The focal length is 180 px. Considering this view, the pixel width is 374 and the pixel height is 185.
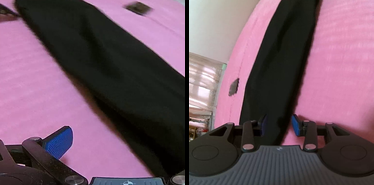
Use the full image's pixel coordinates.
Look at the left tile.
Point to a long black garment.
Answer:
(128,73)

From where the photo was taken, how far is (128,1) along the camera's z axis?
67.9 cm

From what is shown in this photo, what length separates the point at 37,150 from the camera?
86 millimetres

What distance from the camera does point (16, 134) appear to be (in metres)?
0.185

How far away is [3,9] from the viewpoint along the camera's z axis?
31.3 cm

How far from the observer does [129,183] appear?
0.059m

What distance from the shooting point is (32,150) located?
0.086 meters

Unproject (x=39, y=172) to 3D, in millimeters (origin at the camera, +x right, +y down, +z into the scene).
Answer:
(-22, 31, 65)

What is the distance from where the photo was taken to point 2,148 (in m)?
0.083

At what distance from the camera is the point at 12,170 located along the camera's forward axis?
6.5cm
